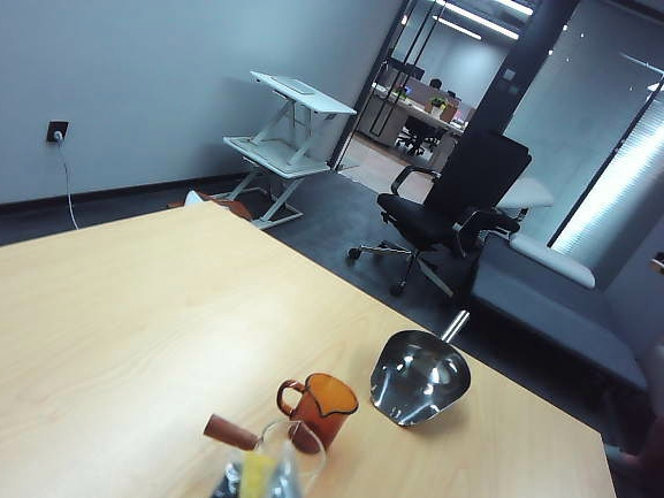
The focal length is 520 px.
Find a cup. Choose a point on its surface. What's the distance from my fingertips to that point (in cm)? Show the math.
Where the fingertips would meet: pixel (254, 486), depth ≈ 9.5 cm
Cup: pixel (327, 401), depth ≈ 51.7 cm
Forward = object depth - fingertip depth = 51.7 - 9.5 = 42.2 cm
Right of the fingertips ≈ 3.1 cm
Down from the fingertips ≈ 8.6 cm
Straight-line distance = √(forward² + right² + down²) = √(42.2² + 3.1² + 8.6²) = 43.2 cm
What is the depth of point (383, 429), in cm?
62.2
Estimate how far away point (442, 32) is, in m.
5.141
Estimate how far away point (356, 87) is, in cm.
469.3
